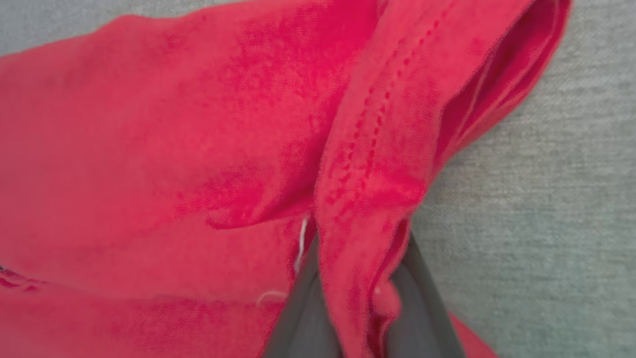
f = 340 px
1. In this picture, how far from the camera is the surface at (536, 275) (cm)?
7.6 centimeters
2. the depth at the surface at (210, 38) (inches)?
4.1 inches
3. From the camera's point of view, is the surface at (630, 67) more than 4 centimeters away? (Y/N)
Y
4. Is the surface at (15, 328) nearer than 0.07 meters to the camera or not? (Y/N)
N
